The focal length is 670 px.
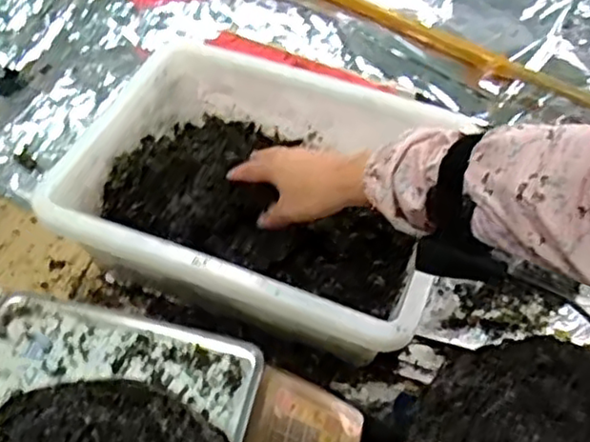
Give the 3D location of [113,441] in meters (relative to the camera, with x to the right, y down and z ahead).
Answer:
(-0.116, 0.141, 0.425)

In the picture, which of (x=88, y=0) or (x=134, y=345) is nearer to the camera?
(x=134, y=345)

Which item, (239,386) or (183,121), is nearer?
(239,386)

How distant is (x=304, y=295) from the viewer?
1.782ft

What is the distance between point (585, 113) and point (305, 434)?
0.563 metres

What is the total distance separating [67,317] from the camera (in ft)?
1.819

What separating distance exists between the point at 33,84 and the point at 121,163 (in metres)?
0.292

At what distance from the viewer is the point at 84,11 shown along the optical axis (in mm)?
970

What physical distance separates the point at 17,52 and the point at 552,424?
2.826 ft

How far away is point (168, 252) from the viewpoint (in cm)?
57.5

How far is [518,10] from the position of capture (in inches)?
38.48

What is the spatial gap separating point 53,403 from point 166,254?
6.75 inches

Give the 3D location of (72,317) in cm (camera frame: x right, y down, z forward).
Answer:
(-18.6, 8.1, 55.4)

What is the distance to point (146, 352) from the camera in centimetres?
53.6

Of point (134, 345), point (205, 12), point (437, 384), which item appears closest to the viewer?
point (437, 384)

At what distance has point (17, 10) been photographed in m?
1.026

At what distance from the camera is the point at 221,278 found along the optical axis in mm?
559

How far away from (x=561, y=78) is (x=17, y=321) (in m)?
0.724

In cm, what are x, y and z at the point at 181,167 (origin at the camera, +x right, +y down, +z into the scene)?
(-11.7, -5.6, 68.7)

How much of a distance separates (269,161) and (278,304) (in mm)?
137

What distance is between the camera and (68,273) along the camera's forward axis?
700mm

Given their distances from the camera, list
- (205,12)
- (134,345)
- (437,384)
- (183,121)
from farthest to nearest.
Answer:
(205,12), (183,121), (134,345), (437,384)

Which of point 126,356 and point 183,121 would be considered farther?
point 183,121
